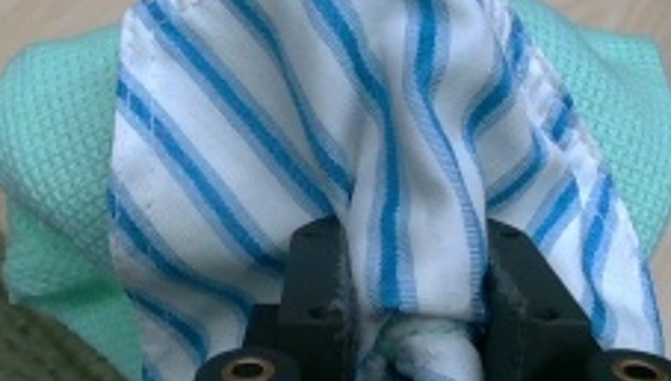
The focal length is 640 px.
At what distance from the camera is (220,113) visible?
4.18 inches

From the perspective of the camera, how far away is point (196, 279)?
110 millimetres

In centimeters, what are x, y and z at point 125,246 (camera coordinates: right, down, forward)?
(-3.3, 0.9, 10.3)

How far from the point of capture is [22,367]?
280 millimetres

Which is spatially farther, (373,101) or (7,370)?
(7,370)

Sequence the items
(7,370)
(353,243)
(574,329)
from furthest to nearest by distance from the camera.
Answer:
1. (7,370)
2. (353,243)
3. (574,329)

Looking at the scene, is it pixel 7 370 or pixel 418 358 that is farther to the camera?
pixel 7 370

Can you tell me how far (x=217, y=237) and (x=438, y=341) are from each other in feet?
0.132

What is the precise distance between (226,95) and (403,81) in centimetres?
3.1

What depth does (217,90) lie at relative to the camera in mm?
106

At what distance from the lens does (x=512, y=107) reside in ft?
0.316

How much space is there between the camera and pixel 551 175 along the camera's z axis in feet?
0.334

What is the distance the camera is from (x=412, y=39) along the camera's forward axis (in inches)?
3.56

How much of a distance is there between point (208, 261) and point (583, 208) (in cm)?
6.2

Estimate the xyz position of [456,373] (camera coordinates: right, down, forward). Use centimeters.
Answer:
(1.6, 2.5, 8.5)

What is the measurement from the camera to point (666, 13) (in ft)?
1.300

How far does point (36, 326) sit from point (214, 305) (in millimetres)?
210

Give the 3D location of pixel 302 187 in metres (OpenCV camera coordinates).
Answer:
(-0.005, 0.000, 0.108)

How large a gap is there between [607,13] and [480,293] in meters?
0.362

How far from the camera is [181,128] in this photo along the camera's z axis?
104mm

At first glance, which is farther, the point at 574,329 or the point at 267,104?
the point at 267,104

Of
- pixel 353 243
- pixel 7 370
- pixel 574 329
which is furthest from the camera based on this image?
pixel 7 370

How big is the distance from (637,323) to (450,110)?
4.4 cm
